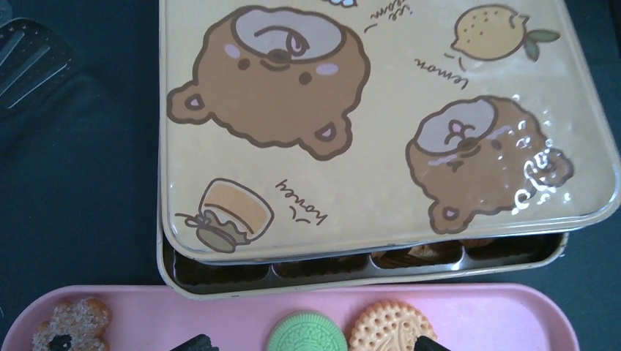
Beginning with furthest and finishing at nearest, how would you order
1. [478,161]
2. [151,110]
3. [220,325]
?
[151,110]
[220,325]
[478,161]

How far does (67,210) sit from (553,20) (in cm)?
27.9

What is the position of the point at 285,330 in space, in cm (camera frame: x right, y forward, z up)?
(-1.5, 17.0, -8.2)

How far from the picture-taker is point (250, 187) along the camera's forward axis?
0.129 meters

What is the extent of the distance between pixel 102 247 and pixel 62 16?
0.164m

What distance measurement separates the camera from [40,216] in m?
0.190

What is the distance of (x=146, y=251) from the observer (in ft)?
0.615

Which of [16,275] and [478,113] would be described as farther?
[16,275]

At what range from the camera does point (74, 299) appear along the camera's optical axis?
0.172m

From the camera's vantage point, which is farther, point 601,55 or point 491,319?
point 601,55

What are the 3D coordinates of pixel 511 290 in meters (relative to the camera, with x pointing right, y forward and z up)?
(0.114, 0.181, -0.065)

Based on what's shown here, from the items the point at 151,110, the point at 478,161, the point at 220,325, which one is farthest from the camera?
the point at 151,110

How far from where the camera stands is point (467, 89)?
13.8 cm

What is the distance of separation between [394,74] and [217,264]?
0.357ft

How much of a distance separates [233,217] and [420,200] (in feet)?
0.246

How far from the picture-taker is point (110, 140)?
20.1 centimetres

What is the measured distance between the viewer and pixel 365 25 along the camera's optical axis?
14.4 centimetres

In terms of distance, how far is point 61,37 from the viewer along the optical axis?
21.5cm

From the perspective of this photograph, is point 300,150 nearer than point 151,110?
Yes

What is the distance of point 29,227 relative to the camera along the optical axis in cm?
18.9

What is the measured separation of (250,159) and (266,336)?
0.345 ft

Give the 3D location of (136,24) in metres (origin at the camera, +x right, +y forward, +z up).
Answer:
(-0.122, 0.218, 0.106)

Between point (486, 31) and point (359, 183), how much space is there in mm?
94
